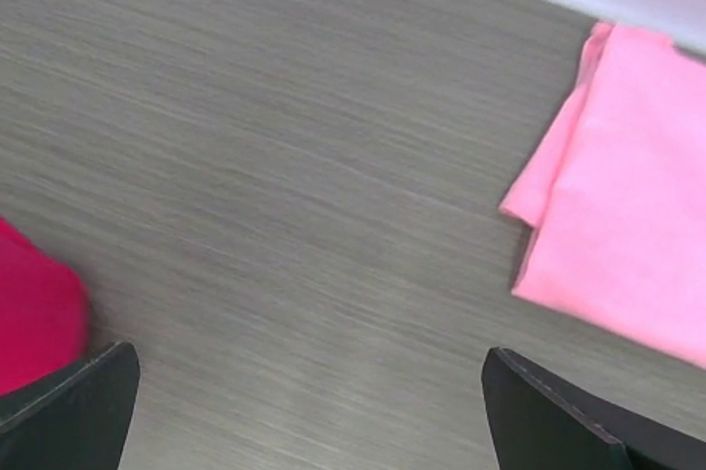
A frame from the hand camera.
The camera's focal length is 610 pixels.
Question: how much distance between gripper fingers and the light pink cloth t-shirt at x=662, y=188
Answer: approximately 15.2 inches

